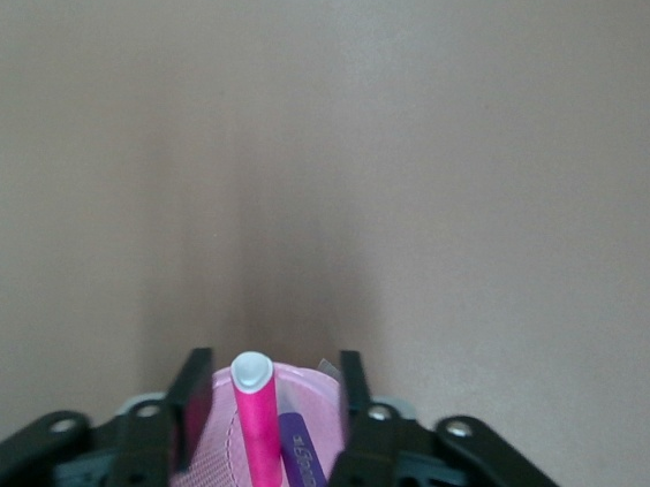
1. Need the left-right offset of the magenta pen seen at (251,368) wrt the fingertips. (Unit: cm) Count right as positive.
-1.0
